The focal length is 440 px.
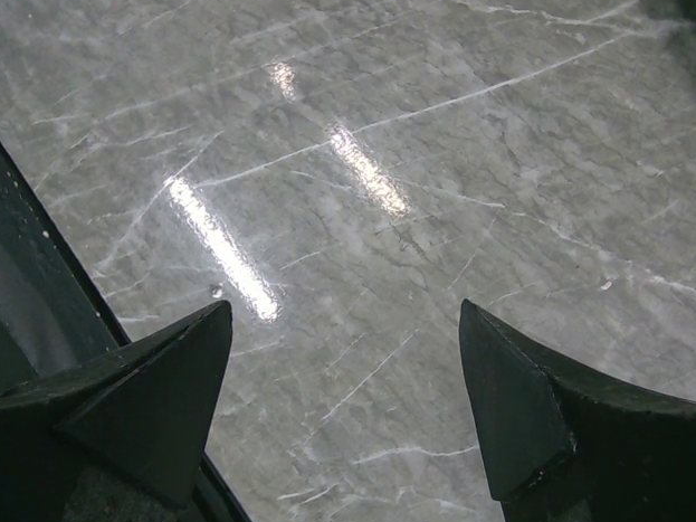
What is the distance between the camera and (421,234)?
301 millimetres

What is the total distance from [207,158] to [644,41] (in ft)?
1.058

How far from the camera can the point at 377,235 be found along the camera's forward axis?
306 millimetres

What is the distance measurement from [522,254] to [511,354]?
0.212 meters

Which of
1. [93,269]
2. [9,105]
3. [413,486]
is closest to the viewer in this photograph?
[413,486]

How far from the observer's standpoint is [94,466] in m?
0.075

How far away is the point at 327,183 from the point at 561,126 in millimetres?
167

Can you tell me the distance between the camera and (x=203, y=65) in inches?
13.55

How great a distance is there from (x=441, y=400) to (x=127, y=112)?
1.054 ft

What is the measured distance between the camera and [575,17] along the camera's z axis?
305 mm

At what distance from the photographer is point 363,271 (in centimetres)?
30.4

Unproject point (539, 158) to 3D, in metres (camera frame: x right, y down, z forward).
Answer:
(0.131, -0.070, 0.296)

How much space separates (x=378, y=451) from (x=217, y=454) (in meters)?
0.111

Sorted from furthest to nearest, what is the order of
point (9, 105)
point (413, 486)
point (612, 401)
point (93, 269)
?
point (9, 105)
point (93, 269)
point (413, 486)
point (612, 401)

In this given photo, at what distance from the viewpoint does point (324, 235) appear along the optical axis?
311 mm

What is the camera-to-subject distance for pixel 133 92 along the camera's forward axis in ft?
1.150

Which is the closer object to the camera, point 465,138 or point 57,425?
point 57,425

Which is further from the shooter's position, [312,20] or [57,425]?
[312,20]

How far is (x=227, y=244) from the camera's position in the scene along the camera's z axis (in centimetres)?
32.1

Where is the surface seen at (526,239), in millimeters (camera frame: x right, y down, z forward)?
(120, -14, 290)

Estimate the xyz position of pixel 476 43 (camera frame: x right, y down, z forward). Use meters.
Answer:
(0.093, -0.158, 0.314)

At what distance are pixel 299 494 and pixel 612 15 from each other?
394 mm
